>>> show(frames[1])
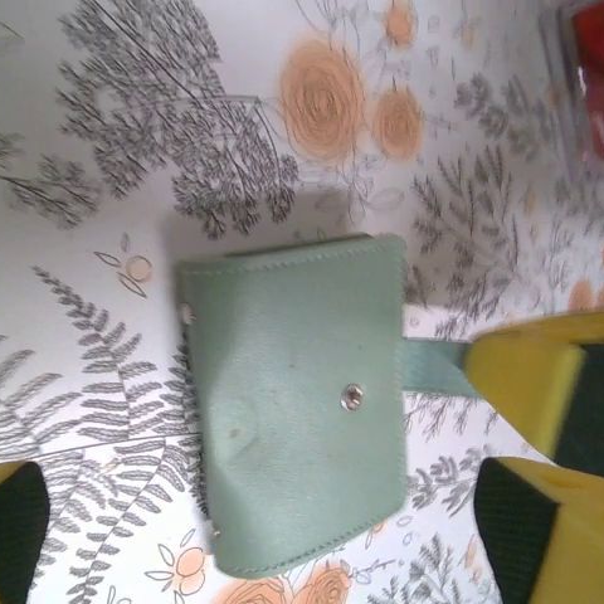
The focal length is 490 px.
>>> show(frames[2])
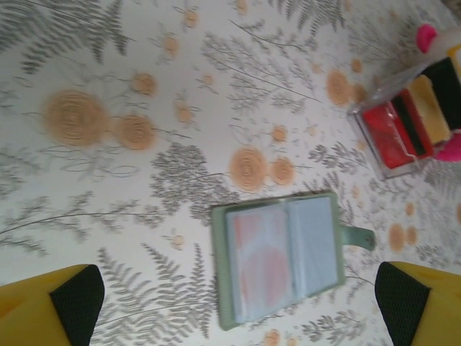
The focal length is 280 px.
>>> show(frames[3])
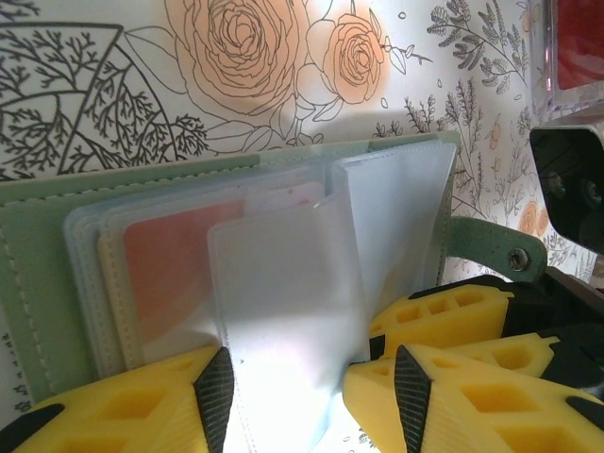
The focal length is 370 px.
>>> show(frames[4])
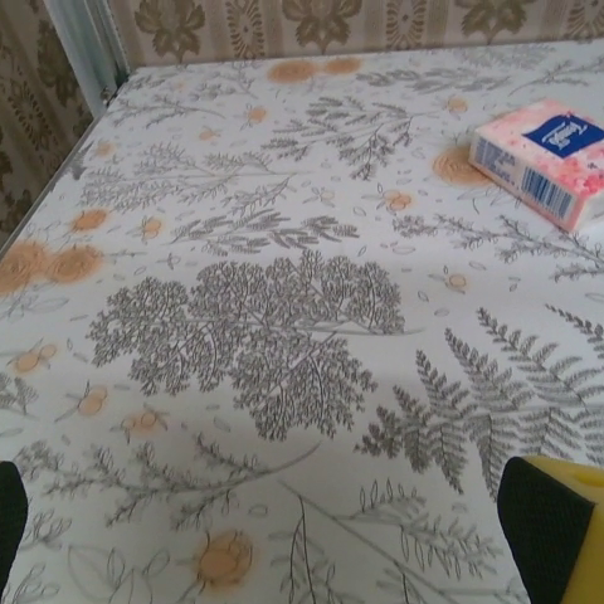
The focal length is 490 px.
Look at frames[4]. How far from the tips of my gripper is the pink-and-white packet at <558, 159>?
23.5 centimeters
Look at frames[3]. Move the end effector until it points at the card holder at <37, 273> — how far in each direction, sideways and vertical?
5.4 centimeters to the left; 3.2 centimeters up
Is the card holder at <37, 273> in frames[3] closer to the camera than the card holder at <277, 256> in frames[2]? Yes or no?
yes
